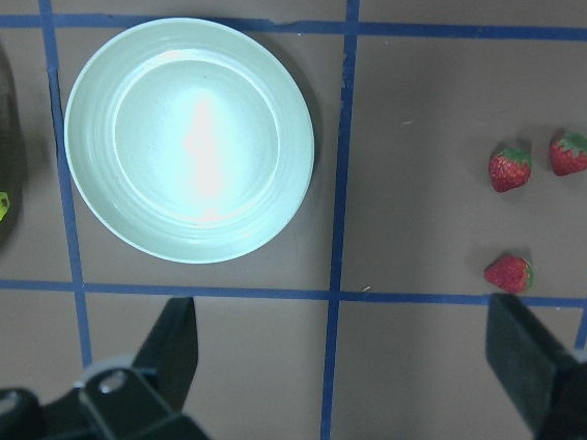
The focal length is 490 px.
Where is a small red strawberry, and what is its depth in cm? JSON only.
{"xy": [510, 164], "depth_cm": 38.5}
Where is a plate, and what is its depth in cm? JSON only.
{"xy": [190, 134], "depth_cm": 40.0}
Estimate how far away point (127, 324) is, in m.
0.47
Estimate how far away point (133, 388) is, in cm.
9.7
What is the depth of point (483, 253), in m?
0.44
